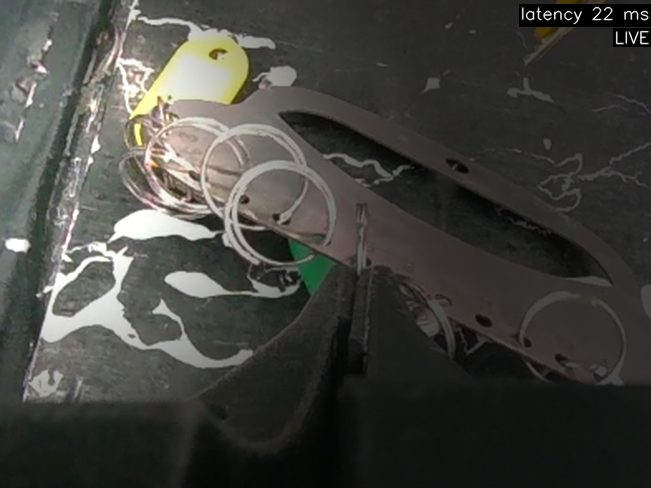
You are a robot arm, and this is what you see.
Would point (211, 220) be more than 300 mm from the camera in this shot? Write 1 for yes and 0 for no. 0
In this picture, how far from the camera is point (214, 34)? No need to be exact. That's 225 mm.
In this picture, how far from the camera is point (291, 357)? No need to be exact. It's 96 mm away.
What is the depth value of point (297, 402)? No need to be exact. Around 80 mm.
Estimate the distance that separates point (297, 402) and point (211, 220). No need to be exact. About 131 mm.
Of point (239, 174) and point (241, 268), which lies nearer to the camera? Closer: point (239, 174)
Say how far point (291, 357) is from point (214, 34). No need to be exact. Close to 155 mm.
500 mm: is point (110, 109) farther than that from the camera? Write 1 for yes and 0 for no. 0
